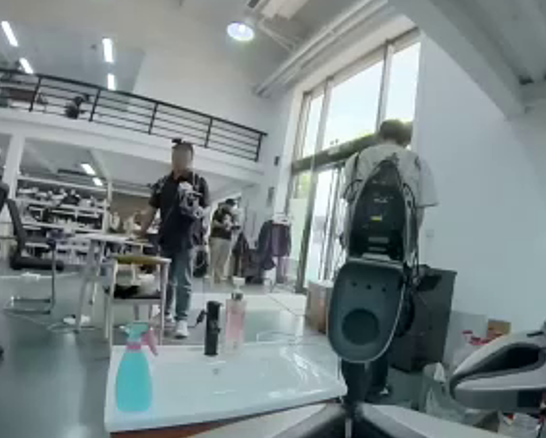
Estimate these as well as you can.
Work out how far the spot at 251,323 is from the camera's viewpoint.
=> about 3.16 meters
Compared with the spot at 240,68, is the spot at 444,267 closer to the camera?
=> yep
How long would a straight line from the spot at 523,16 to the spot at 444,267 be?
=> about 2.37 meters
Would you say the spot at 523,16 lies more than 1 meter from where the camera is?
=> yep
Is the spot at 444,166 more in the foreground than the spot at 178,400?
=> nope
